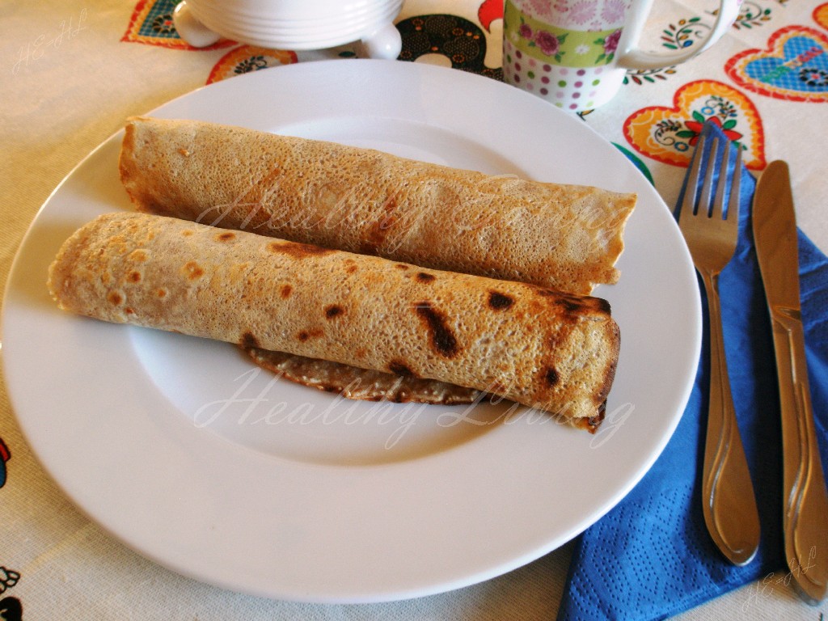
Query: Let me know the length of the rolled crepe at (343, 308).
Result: Approx. 210 mm.
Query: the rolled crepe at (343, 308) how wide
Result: Approx. 39 mm.
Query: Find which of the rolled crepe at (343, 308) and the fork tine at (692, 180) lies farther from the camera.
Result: The fork tine.
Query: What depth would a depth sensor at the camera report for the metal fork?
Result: Approx. 296 mm.
